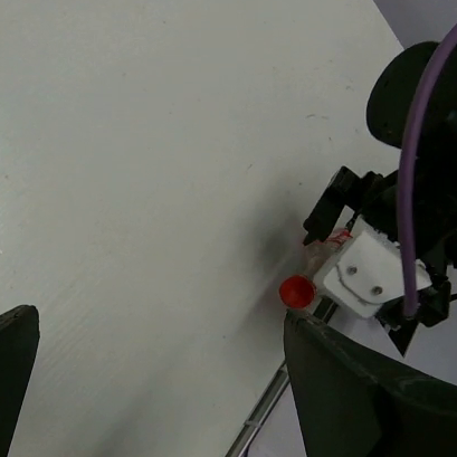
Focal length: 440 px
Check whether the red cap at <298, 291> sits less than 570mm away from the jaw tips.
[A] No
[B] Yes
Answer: [B] Yes
